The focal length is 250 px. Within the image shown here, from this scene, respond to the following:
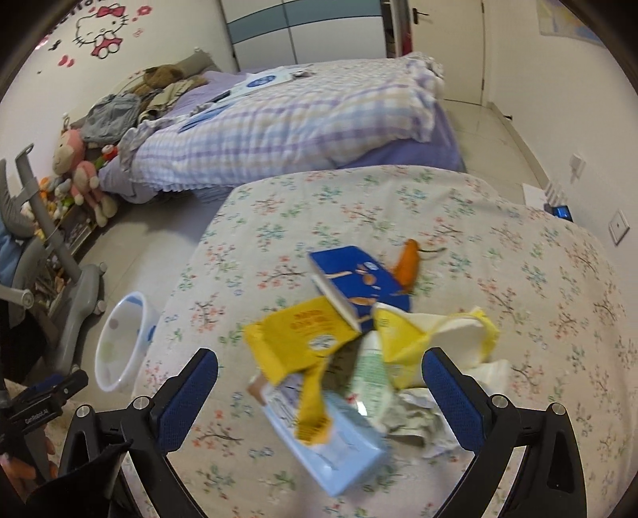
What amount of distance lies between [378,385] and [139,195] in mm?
1290

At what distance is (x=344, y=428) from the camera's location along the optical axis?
0.448 ft

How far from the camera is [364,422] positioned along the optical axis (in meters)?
0.147

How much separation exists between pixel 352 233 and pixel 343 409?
0.223m

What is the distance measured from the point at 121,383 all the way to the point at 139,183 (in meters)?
0.949

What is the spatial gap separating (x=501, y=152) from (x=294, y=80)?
1.275 m

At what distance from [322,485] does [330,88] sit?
0.645 m

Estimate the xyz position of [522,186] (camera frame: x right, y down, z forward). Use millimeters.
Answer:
(994, -466, 844)

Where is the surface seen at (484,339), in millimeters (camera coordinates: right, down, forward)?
(133, 48, 164)

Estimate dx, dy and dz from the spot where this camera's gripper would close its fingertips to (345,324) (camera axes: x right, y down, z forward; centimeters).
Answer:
(2.1, 0.4, 9.4)

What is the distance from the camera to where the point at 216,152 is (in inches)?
20.93

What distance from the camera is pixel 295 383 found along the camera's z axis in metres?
0.177

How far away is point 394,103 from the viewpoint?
0.308 meters

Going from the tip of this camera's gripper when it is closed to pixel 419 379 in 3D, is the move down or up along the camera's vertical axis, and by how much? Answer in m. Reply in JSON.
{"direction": "down", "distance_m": 0.034}

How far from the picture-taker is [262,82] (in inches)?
27.33

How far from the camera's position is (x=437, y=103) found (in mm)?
325

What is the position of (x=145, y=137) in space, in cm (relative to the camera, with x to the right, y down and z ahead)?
(-69.5, -56.7, 66.5)

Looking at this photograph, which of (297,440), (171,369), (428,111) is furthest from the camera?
(428,111)

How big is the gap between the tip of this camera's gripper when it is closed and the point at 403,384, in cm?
7.7

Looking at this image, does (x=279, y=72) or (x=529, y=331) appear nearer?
(x=529, y=331)

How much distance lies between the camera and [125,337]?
36.8 centimetres

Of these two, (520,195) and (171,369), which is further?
(520,195)

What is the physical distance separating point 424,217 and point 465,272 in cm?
9.7

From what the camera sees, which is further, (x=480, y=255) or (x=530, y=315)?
(x=480, y=255)

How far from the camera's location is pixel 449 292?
24.7 cm

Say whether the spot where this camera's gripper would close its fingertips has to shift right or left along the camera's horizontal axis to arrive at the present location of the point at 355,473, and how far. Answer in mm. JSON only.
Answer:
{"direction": "right", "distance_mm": 20}

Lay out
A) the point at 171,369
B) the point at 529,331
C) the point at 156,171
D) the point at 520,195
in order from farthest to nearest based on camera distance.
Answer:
1. the point at 520,195
2. the point at 156,171
3. the point at 171,369
4. the point at 529,331
